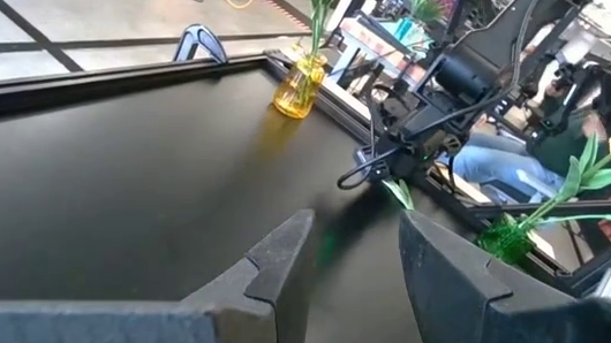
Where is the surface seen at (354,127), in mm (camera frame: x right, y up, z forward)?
(97, 87, 727)

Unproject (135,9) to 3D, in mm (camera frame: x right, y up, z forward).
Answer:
(-1201, 1149, 2679)

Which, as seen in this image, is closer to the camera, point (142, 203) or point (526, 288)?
point (526, 288)

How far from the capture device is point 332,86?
2.796ft

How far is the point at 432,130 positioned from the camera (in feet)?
1.41

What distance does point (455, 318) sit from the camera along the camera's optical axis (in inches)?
2.74

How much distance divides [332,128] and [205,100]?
0.793 feet

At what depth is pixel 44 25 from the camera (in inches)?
79.48

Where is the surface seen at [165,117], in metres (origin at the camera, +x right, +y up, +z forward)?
(-0.177, 0.068, 0.483)

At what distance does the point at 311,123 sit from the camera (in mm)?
673

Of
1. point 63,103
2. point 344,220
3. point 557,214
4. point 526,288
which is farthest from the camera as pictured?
point 557,214

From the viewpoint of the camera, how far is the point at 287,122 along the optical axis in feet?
2.08

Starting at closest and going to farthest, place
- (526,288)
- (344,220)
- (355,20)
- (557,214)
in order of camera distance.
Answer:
(526,288) → (344,220) → (557,214) → (355,20)

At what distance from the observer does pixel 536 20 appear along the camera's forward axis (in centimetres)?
42.7

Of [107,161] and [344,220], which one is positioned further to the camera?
[344,220]

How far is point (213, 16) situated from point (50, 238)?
3.38m

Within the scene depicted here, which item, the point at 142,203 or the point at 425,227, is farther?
the point at 142,203

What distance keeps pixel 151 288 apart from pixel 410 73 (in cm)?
155.4

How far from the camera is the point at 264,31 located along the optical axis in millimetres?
3676

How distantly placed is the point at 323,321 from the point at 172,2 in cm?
332.7

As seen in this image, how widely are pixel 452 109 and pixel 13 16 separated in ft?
7.69

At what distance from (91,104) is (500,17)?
488mm

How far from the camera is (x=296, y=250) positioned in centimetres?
7.7
